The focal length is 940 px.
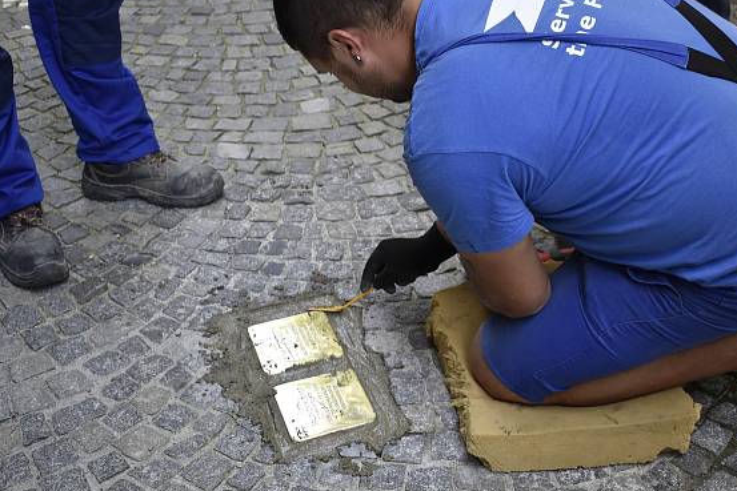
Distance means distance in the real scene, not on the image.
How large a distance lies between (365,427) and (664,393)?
883mm

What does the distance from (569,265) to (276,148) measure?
71.2 inches

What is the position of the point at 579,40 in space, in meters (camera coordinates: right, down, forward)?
(0.49, -0.48, 2.17)

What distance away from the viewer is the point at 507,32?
217cm

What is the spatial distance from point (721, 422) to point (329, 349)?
4.07 feet

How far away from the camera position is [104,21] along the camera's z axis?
348cm

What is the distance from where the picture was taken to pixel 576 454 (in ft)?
8.69

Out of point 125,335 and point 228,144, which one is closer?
point 125,335

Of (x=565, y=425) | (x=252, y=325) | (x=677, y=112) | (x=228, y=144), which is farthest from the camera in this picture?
(x=228, y=144)

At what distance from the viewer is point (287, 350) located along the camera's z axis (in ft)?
10.1

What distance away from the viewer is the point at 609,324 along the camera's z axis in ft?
8.23

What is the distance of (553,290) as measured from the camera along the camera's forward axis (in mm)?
2633

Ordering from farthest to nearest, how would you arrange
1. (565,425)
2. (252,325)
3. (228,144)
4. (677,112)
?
(228,144), (252,325), (565,425), (677,112)

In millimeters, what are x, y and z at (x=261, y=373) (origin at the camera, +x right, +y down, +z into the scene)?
(-340, 409, 3020)

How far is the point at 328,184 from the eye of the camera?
152 inches

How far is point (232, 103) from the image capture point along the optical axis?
175 inches

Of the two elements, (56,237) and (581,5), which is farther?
(56,237)

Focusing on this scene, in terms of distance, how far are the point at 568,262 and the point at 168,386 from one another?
1.31 meters

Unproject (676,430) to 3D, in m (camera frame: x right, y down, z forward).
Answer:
(0.87, 0.53, 2.62)

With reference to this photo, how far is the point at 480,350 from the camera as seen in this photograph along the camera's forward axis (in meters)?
2.76

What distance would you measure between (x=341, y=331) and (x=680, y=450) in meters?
1.15

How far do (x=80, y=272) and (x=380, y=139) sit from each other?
1393mm
